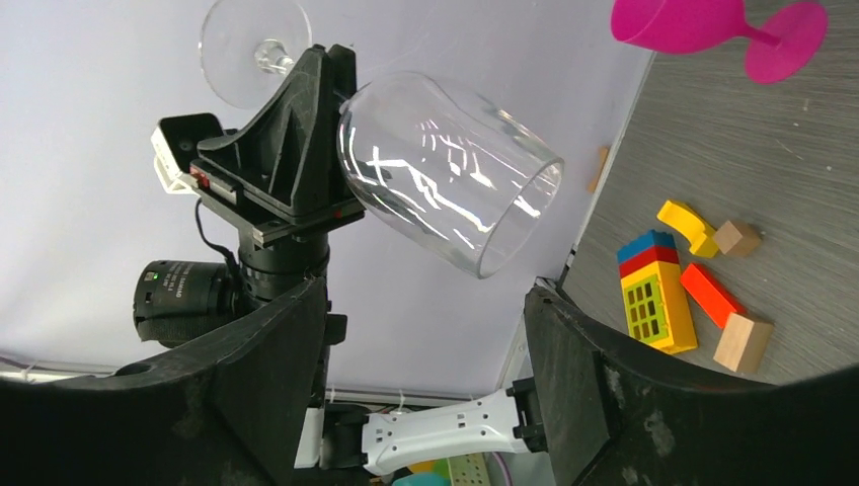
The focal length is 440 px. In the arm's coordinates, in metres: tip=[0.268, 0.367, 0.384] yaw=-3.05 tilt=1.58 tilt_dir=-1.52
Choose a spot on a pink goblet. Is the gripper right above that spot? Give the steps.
Pink goblet: pixel (667, 25)
Where the gripper would land: right of the picture
Error right in the picture ≈ 0.037 m, after correcting for the viewing angle (in raw pixels, the point is left of the landing spot)
Error up in the picture ≈ 0.297 m
Picture right, in the arm's axes = (cos(yaw), sin(yaw)) = (cos(-3.05), sin(-3.05)) = (-0.996, -0.091)
Picture up, in the arm's axes = (-sin(yaw), cos(yaw)) = (0.091, -0.996)
Move = error right × picture right + error up × picture up = 0.037 × (-0.996, -0.091) + 0.297 × (0.091, -0.996) = (-0.010, -0.299) m
Goal = tip + move = (0.268, 0.367) + (-0.010, -0.299) = (0.258, 0.068) m
Distance to move = √((-0.010)² + (-0.299)²) = 0.299 m
Lined up (within 0.02 m)? 0.299 ≥ 0.02, so no
